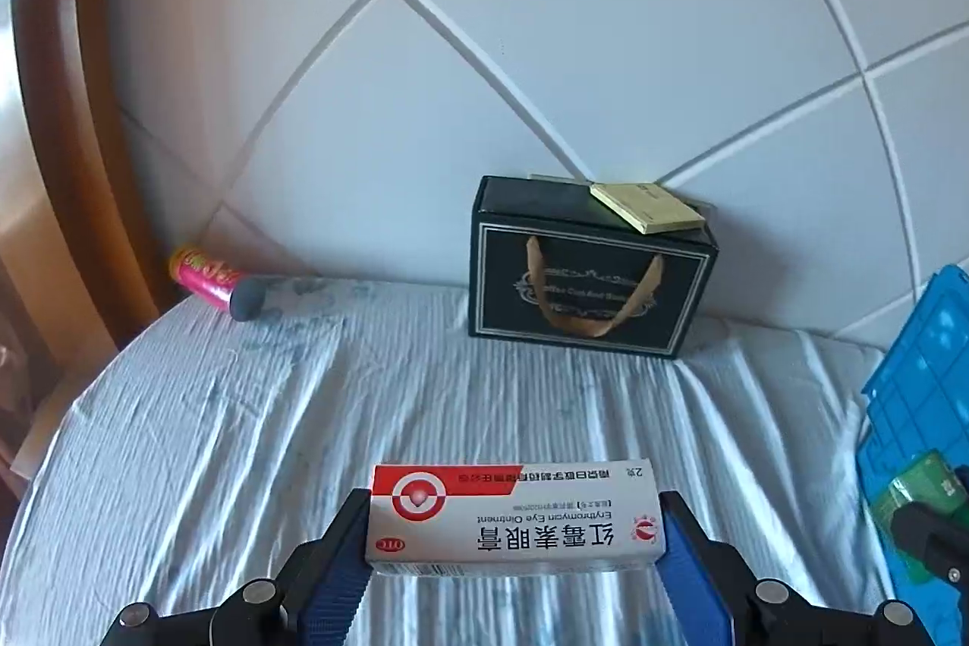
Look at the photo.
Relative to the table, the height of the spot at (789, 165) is 0.265 meters.
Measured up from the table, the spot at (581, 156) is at 0.212 meters.
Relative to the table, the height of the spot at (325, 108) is 0.264 meters.
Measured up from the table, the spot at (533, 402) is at 0.000 meters.
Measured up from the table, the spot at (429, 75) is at 0.305 meters.
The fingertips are 0.299 meters off the table.
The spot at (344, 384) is 0.000 meters above the table.
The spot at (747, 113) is 0.318 meters above the table.
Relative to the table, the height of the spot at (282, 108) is 0.269 meters.
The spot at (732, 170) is 0.234 meters above the table.
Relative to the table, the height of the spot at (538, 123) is 0.250 meters.
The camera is 0.418 meters above the table.
